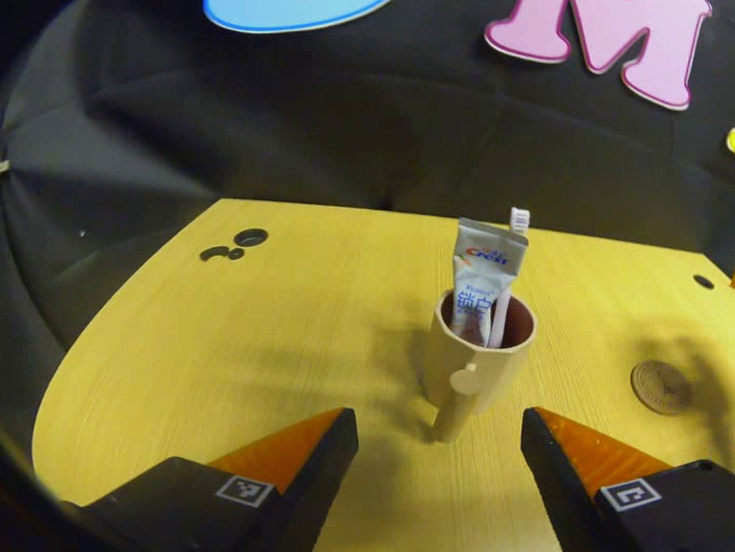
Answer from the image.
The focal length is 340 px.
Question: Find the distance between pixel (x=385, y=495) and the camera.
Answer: 19.3 centimetres

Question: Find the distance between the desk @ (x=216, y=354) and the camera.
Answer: 30.3 centimetres

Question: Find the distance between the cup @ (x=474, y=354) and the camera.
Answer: 20.0 centimetres

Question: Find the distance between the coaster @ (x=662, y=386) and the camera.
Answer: 24.1 centimetres

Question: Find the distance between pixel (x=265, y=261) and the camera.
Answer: 44.1 centimetres

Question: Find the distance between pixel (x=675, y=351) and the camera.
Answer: 28.0 centimetres

